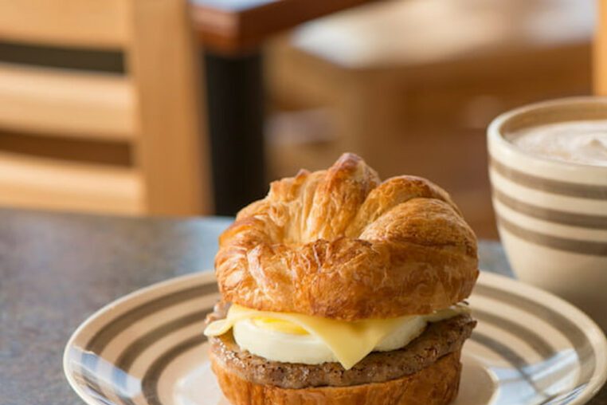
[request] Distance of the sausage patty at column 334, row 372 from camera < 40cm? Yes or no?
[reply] no
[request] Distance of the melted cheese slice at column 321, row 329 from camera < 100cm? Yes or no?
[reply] yes
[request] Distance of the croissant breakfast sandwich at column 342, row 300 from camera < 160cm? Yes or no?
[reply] yes
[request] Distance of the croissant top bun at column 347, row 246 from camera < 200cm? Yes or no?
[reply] yes
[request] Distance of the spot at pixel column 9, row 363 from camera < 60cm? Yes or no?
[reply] no
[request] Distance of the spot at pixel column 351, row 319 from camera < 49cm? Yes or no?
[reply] no
